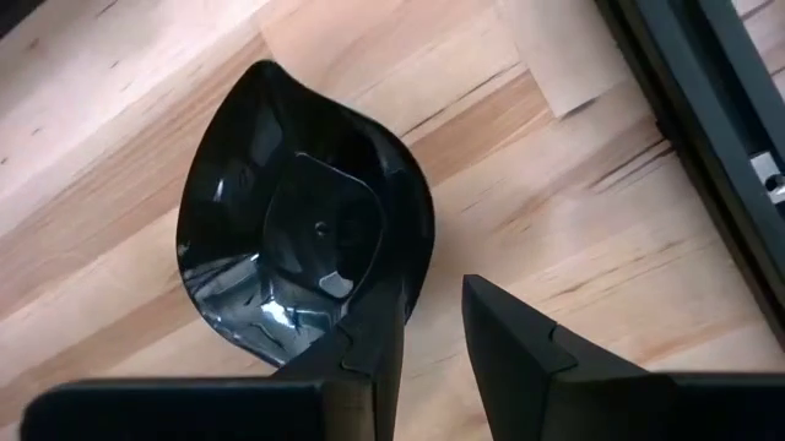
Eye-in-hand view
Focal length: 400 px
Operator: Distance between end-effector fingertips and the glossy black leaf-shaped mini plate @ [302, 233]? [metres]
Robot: 0.058 m.
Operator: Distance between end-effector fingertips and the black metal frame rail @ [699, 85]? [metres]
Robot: 0.091 m.
